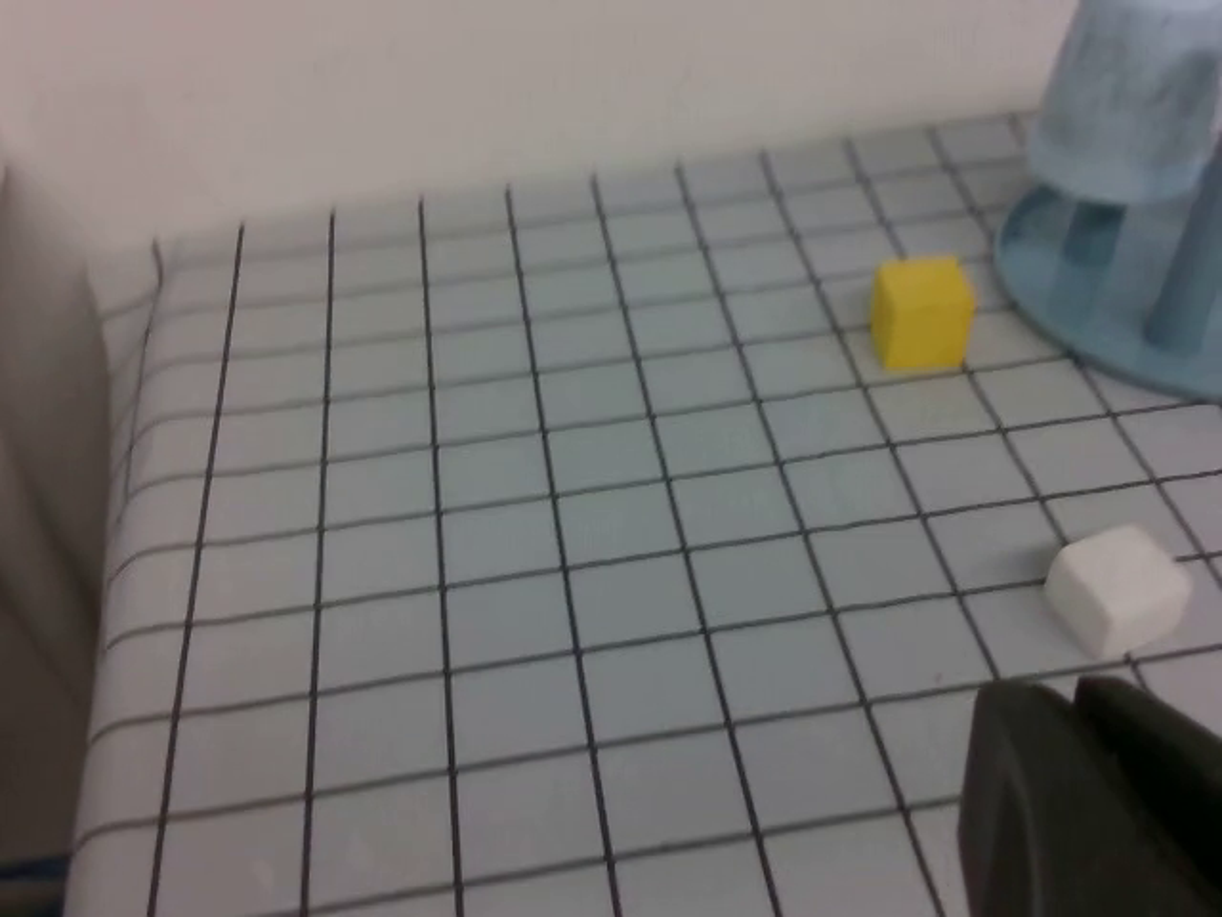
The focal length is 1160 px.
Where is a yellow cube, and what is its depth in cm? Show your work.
Position in the image: (923, 304)
Opposite edges: (920, 259), (925, 368)
Apparent size = sqrt((925 - 920)^2 + (368 - 259)^2) = 109 px
Actual size: about 5.1 cm
Depth = focal length * actual size / apparent size = 1160 * 5.1 / 109 = 54.3 cm
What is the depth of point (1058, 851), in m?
0.08
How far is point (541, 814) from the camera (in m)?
0.40
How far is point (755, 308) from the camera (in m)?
0.59
